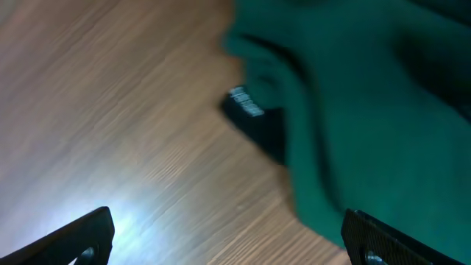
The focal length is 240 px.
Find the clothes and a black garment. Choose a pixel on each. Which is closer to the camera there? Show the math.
Clothes: at (368, 110), depth ≈ 26.9 cm
Black garment: at (257, 125), depth ≈ 31.9 cm
Depths: 26.9 < 31.9
Closer: clothes
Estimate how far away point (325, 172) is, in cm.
29.3
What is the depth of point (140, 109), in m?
0.35
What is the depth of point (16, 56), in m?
0.38
